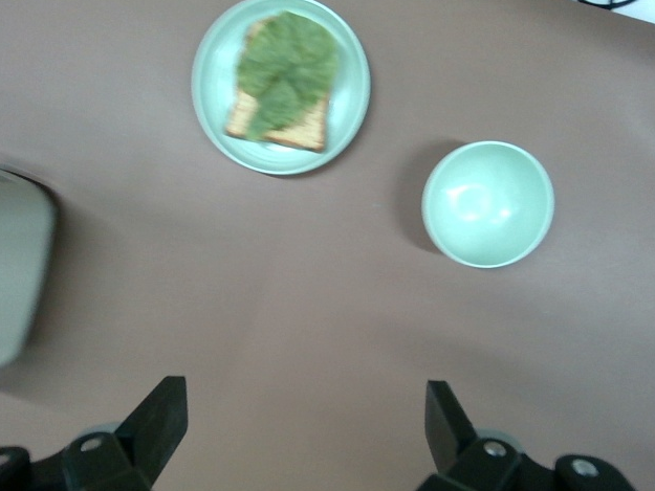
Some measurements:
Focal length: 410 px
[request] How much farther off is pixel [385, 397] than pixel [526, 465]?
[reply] It's 41.2 centimetres deeper.
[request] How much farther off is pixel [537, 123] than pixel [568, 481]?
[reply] It's 37.8 centimetres deeper.
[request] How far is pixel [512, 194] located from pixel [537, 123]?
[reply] About 9.2 centimetres, straight-line.
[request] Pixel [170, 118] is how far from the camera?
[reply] It's 49.6 centimetres away.
